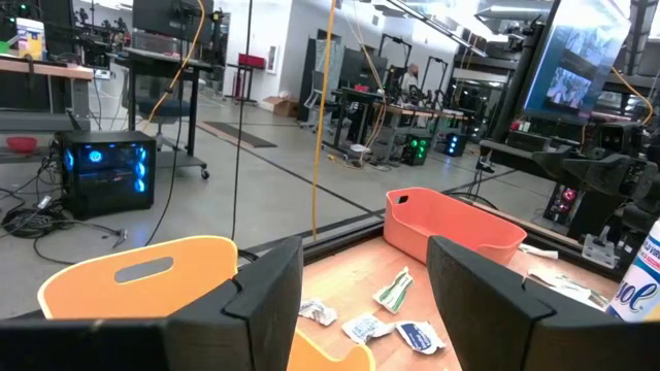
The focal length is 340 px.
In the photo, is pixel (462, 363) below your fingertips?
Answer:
Yes
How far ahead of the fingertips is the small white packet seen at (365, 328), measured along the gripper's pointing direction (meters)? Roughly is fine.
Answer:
Around 0.18 meters
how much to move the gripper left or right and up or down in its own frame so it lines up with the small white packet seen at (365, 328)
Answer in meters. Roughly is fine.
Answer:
Right 0.02 meters; down 0.20 meters
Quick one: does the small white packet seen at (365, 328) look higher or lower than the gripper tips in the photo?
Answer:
Lower
